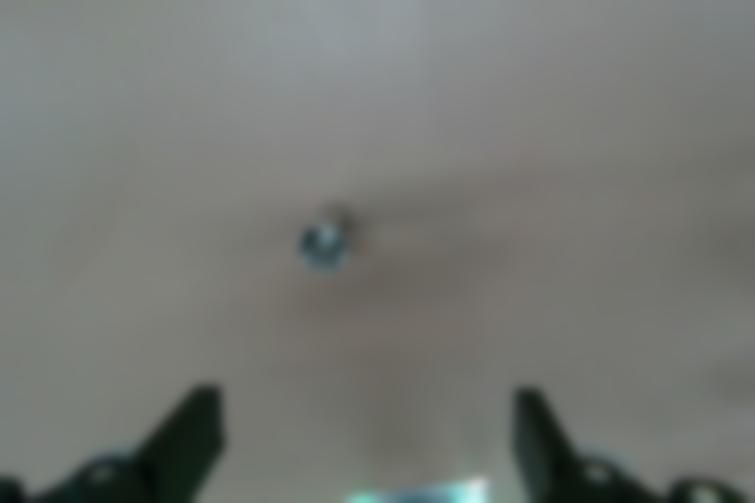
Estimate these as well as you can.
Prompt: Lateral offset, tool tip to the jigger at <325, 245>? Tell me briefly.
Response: Roughly 6.6 cm left.

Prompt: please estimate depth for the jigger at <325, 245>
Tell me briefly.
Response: That's 49.0 cm.

